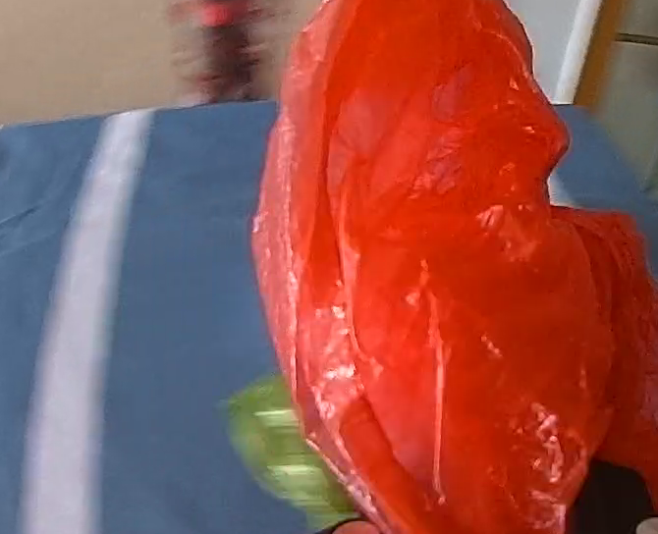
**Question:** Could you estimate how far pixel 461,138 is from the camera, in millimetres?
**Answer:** 91 millimetres.

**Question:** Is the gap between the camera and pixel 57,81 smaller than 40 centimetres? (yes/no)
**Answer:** No.

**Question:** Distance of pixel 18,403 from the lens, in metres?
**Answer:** 0.238 metres.

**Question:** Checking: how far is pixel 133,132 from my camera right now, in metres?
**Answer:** 0.399 metres.

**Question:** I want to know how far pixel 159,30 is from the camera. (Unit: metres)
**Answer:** 0.742 metres.

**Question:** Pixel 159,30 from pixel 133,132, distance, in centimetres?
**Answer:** 41.6 centimetres.

